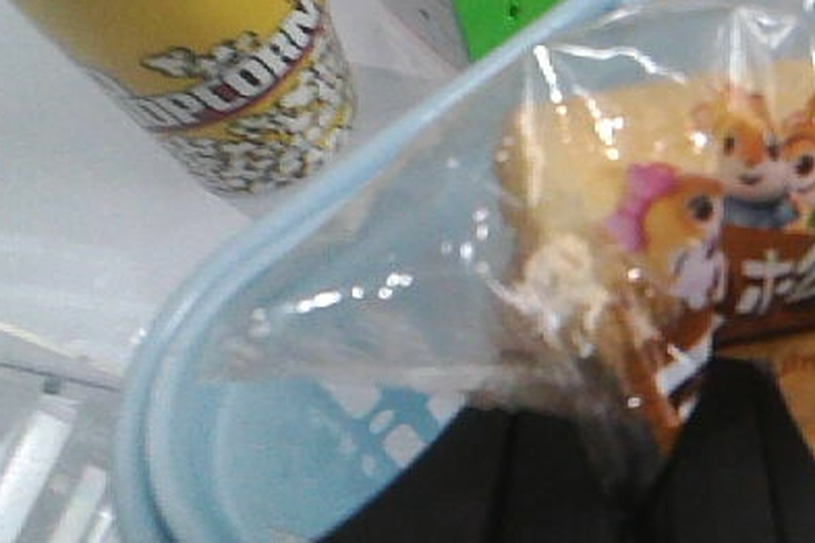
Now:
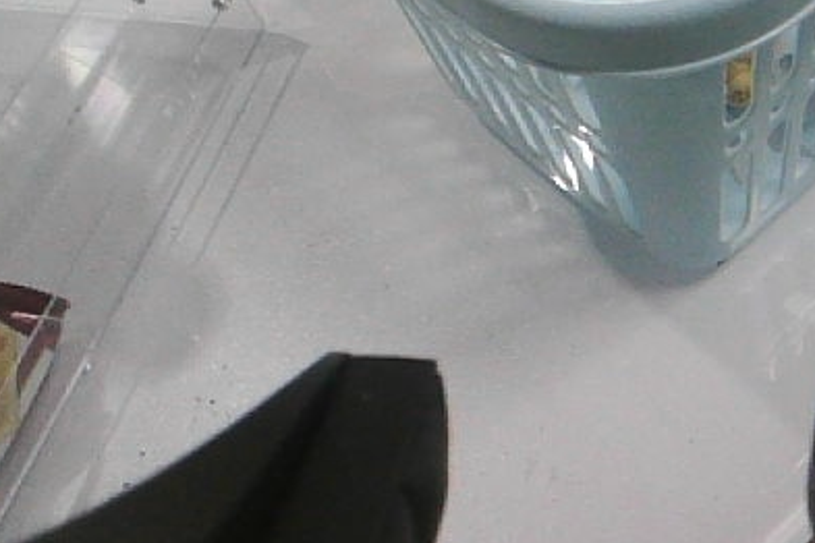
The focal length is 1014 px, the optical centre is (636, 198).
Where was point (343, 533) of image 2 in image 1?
on the gripper
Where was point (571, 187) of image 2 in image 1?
out of view
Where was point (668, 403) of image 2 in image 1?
out of view
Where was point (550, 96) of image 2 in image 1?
out of view
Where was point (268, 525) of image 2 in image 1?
on the gripper
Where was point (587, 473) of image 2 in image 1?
out of view
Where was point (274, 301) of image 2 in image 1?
out of view
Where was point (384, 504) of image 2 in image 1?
on the gripper
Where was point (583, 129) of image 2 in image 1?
out of view
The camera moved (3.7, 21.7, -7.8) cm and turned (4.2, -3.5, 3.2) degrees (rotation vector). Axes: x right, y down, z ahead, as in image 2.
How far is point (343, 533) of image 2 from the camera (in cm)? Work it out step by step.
In image 1: it moves with the camera, so can't triangulate
Depth by eye ≈ 8.6 cm
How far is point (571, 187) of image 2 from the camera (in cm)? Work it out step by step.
In image 1: out of view, so can't triangulate
Depth by eye ≈ 40.6 cm
